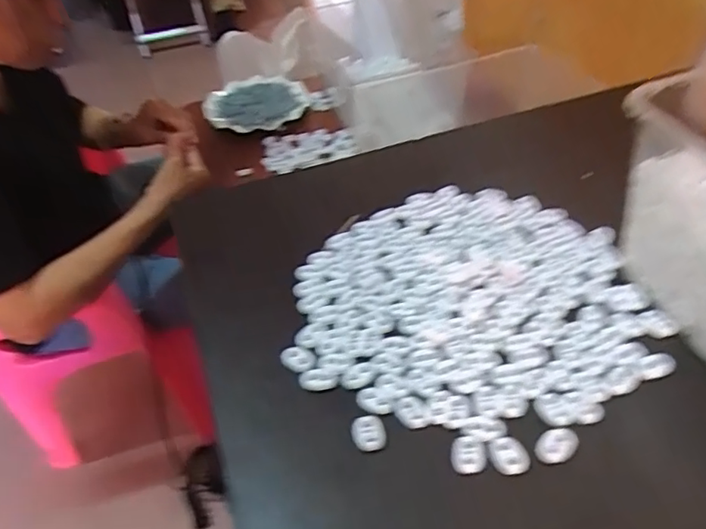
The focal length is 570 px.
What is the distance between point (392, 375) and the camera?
38.8cm

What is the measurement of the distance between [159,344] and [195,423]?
0.230 metres

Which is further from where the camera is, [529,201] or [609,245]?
[529,201]

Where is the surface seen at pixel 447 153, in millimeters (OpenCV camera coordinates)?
(104, -122, 623)

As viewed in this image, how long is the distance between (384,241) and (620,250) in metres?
0.185

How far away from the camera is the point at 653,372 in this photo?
375 mm

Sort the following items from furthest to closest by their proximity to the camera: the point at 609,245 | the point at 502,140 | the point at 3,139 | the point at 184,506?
the point at 184,506 → the point at 3,139 → the point at 502,140 → the point at 609,245

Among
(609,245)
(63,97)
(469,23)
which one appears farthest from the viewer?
(469,23)

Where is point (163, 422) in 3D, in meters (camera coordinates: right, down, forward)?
(-0.375, 0.313, 1.128)

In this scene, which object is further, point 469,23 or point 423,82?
point 469,23

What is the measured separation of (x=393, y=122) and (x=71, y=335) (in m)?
0.665

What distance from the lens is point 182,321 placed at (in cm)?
94.0

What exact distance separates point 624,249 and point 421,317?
16.3 cm

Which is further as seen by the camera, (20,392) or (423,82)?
(20,392)

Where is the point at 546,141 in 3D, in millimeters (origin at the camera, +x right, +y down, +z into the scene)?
(206, -131, 606)

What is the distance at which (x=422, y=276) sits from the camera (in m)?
0.447

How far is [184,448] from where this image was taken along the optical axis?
1.141 meters

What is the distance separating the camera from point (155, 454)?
45.08 inches

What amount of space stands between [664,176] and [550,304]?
115mm

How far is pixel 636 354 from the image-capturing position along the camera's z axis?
1.254 feet

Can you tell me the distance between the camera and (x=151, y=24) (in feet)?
8.616

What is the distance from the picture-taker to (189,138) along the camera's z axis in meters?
0.854

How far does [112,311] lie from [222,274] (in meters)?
0.219
